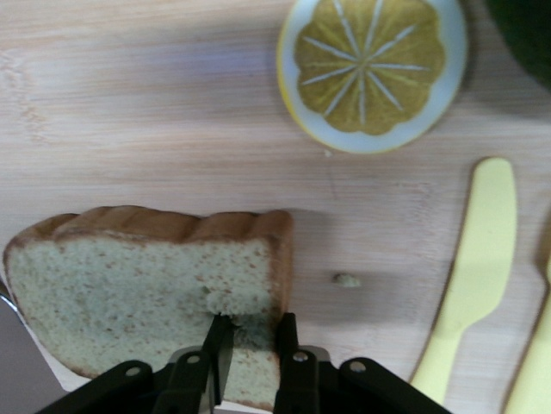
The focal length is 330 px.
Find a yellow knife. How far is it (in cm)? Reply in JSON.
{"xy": [480, 271], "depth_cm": 13.7}
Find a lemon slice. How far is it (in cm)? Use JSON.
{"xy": [370, 69], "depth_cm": 10.6}
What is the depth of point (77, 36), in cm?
11.9
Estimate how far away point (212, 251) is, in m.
0.14
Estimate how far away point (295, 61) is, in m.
0.11
